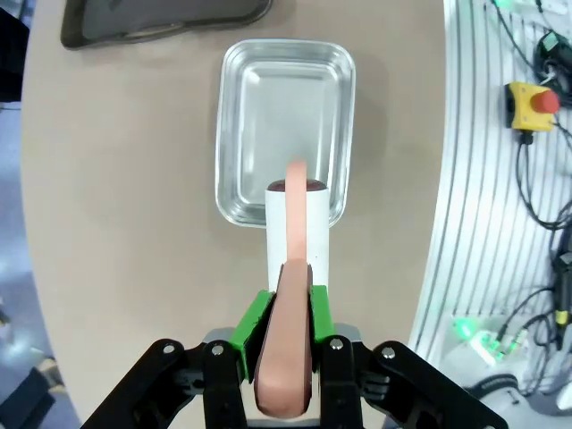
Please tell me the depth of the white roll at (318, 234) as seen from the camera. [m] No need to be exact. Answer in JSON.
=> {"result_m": 0.20}
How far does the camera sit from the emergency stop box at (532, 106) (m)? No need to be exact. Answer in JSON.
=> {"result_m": 0.39}
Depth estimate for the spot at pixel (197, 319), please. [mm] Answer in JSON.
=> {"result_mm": 410}
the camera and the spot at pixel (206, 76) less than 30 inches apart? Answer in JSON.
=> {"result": true}
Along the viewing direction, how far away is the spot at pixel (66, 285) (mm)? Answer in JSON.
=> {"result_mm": 416}
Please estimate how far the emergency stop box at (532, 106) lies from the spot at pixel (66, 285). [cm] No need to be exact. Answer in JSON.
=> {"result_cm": 79}
